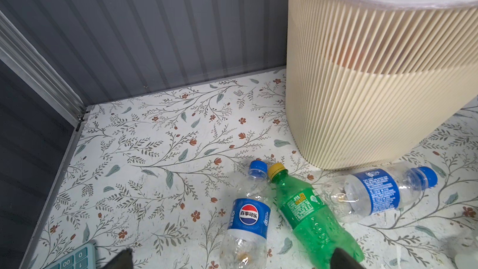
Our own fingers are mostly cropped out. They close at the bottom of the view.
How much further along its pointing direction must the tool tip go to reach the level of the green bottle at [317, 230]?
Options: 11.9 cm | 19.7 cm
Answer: 11.9 cm
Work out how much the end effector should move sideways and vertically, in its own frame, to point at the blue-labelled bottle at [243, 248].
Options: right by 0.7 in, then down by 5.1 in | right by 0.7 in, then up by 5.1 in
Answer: right by 0.7 in, then down by 5.1 in
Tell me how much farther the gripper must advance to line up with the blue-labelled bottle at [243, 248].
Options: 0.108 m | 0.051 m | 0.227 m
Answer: 0.108 m
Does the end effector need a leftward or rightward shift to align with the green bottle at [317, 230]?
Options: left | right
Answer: right
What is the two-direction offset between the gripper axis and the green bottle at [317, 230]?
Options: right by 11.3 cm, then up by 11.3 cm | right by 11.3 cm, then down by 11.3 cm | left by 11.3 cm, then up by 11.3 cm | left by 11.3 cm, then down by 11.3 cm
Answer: right by 11.3 cm, then down by 11.3 cm
